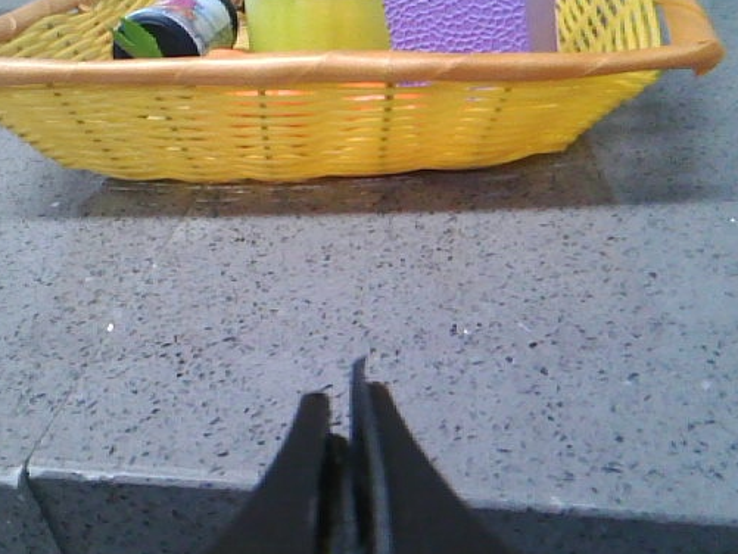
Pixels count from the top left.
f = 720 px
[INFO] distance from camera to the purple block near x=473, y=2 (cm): 28.1
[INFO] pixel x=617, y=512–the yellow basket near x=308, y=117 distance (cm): 16.5
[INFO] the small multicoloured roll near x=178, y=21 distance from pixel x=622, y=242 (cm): 23.5
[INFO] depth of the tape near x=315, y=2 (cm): 34.3
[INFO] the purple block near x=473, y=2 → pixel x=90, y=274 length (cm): 17.9
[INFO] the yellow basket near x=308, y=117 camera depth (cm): 26.4
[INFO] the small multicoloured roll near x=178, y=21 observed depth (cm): 35.3
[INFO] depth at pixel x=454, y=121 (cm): 26.5
